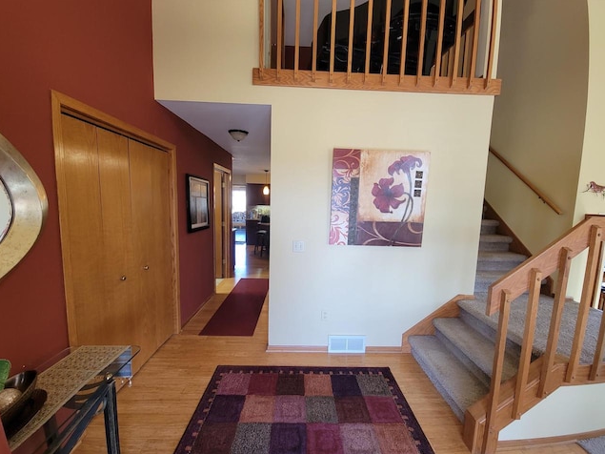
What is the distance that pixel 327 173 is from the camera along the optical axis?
220cm

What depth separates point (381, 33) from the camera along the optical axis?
242 cm

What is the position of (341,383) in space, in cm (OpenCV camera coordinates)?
(32, 128, 200)

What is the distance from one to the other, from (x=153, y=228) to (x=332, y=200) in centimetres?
167

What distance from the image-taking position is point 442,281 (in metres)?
2.35

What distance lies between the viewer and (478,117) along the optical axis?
2.16m

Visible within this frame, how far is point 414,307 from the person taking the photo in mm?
2369

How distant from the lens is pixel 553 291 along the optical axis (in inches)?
102

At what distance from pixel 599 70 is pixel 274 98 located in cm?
302

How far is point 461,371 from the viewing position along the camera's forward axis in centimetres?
193

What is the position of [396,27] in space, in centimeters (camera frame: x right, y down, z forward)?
(90, -191, 234)

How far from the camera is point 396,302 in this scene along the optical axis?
2.36 metres

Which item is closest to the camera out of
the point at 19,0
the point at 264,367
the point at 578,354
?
the point at 19,0

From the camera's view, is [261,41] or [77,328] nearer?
[77,328]

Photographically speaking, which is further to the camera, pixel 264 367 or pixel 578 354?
pixel 264 367

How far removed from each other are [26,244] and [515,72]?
4.77 metres

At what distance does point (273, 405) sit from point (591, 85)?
3.94 metres

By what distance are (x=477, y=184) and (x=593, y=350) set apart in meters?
1.38

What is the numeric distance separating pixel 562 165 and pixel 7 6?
4.23m

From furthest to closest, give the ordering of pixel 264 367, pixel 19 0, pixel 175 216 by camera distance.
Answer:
pixel 175 216 > pixel 264 367 > pixel 19 0

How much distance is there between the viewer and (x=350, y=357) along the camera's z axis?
235 centimetres

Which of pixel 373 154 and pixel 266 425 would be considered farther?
pixel 373 154

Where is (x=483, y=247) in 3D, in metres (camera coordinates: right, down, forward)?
(2.25, 0.25, 3.04)
